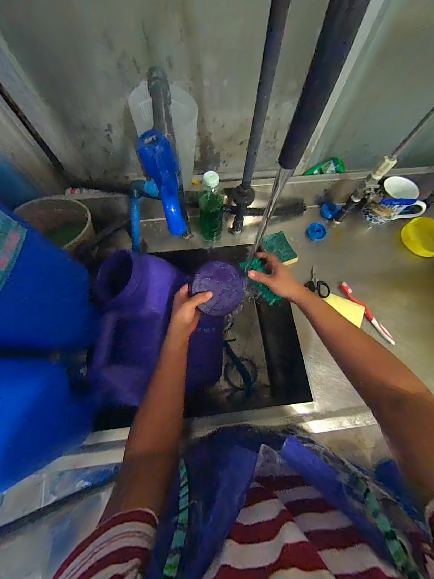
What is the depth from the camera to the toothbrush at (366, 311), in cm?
52.2
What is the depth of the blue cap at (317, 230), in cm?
60.1
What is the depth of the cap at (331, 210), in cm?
62.5
